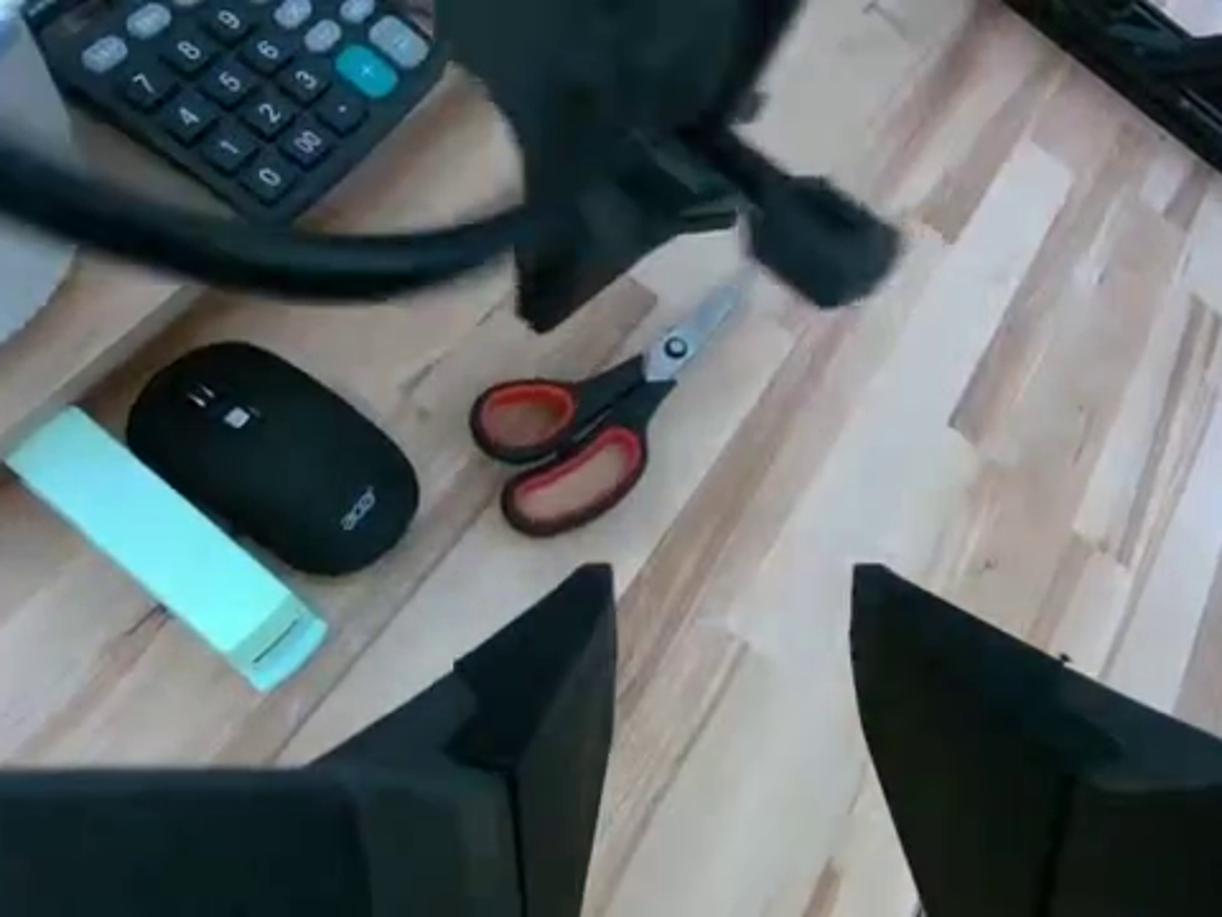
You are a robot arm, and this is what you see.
1. Point to the mint green bar. Write "null" for anything that's not in the picture.
(169,546)
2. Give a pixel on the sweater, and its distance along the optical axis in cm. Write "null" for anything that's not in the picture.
null
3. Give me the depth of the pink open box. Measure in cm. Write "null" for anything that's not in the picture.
null
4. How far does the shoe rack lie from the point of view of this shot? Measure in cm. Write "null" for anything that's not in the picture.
null
